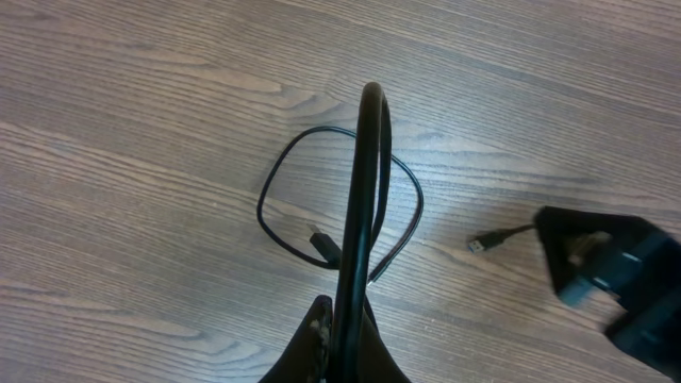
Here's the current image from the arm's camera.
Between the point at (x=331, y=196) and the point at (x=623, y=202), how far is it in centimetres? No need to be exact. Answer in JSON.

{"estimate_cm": 33}

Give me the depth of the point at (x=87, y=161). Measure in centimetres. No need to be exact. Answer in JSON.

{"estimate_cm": 37}

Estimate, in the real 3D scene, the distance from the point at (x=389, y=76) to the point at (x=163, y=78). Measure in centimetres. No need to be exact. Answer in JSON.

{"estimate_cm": 25}

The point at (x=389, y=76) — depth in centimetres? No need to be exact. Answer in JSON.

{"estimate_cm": 38}

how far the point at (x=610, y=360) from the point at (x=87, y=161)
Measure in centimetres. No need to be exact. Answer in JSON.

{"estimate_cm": 62}

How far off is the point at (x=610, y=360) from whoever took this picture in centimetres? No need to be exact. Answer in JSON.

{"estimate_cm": 39}

